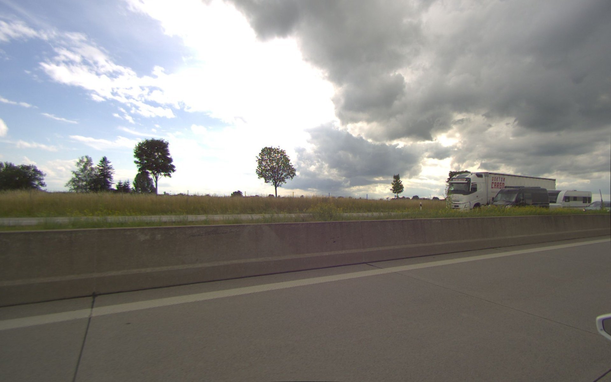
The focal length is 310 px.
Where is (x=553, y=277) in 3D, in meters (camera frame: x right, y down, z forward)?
(4.64, 1.54, 5.92)

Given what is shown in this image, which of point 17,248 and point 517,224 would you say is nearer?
point 17,248

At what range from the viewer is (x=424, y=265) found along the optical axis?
6.62 m

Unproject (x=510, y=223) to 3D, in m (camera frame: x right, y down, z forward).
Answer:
(6.75, 0.97, 10.45)

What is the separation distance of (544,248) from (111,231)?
1082 cm

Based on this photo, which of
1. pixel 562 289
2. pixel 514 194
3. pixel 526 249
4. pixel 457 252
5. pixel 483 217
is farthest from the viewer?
pixel 514 194

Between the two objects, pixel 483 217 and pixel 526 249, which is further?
pixel 483 217

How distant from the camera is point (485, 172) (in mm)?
30472

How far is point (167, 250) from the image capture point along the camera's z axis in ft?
16.5

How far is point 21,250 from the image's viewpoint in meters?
4.14

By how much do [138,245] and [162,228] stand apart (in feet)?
1.34

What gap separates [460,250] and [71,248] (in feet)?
28.0

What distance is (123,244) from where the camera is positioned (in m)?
4.75

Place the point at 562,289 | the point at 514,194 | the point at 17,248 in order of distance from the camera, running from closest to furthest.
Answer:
the point at 17,248
the point at 562,289
the point at 514,194

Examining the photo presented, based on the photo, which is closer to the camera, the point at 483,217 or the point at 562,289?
the point at 562,289

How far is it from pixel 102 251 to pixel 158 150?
3293 cm

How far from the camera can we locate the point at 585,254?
8343 mm

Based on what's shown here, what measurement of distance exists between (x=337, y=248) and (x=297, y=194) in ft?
84.7

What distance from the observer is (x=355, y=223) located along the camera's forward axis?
7063 millimetres

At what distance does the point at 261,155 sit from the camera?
39.5 m

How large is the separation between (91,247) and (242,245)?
2.26m

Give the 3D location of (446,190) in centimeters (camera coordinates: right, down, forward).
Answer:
(479, -8, 1077)

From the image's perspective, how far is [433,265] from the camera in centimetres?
662
